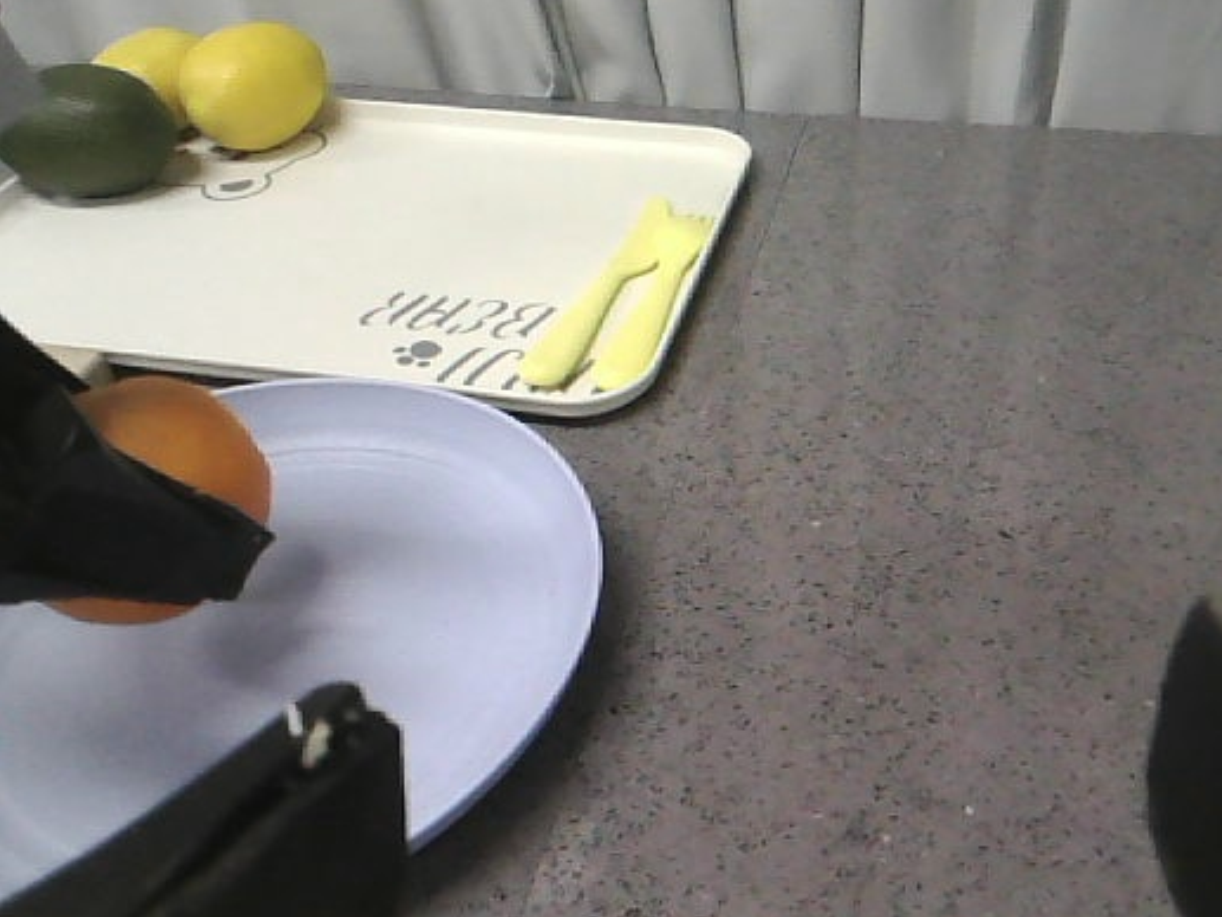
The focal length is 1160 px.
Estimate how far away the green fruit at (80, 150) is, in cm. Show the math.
Real size ≈ 7.5 cm
Opposite edges: (50, 195), (132, 76)
Size in pixels = √((132 − 50)² + (195 − 76)²) = 145 px
Distance = focal length × real size / size in pixels = 1160 × 7.5 / 145 = 60.0 cm
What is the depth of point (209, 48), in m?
0.63
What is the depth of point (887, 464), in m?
0.45
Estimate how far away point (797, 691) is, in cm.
36.1
